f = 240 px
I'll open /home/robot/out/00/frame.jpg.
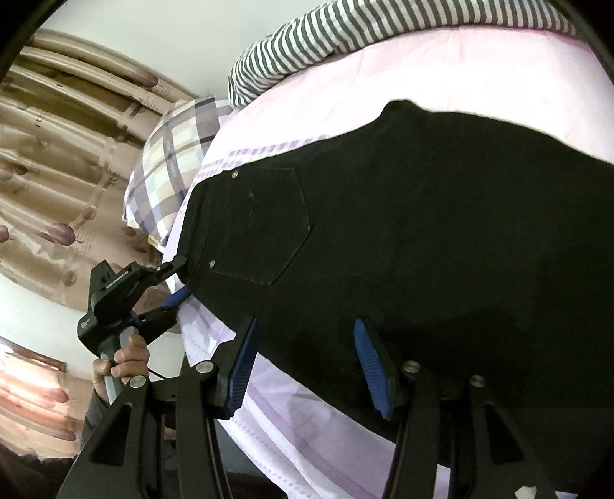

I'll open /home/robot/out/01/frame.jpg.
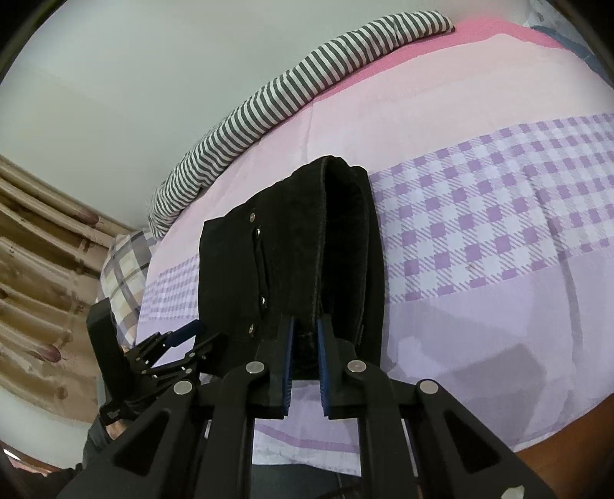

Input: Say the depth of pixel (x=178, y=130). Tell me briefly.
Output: About 57.9 centimetres from the camera.
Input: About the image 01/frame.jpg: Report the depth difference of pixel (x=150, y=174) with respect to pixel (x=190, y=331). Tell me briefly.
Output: 45.2 centimetres.
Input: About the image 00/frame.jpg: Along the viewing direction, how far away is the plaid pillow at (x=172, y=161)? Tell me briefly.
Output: The depth is 55.7 centimetres.
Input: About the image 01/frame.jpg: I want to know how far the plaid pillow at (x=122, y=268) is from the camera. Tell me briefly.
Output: Maybe 73.1 centimetres.
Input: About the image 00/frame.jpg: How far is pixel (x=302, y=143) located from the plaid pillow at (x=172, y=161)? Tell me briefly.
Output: Close to 49.5 centimetres.
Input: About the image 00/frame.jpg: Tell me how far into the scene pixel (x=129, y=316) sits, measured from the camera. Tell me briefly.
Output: About 24.1 centimetres.
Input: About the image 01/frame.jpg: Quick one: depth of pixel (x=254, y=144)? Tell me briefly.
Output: Around 47.8 centimetres.
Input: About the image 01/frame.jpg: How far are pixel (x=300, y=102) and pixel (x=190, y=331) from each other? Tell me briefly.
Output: About 44.3 centimetres apart.
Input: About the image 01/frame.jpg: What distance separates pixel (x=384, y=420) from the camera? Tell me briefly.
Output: Its depth is about 5.2 centimetres.
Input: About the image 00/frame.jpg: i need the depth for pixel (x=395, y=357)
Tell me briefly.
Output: It's 8.6 centimetres away.
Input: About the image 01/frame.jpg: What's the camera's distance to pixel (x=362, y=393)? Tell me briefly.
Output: Its depth is about 6.7 centimetres.
